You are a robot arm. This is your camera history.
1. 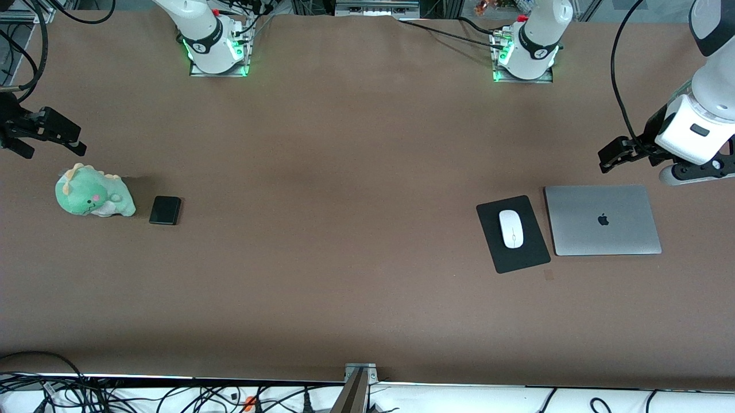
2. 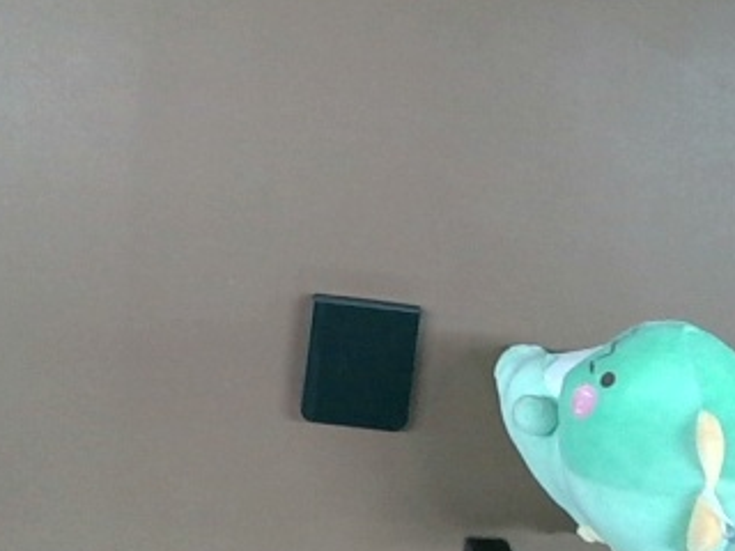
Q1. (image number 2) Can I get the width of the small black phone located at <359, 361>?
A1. about 7.5 centimetres

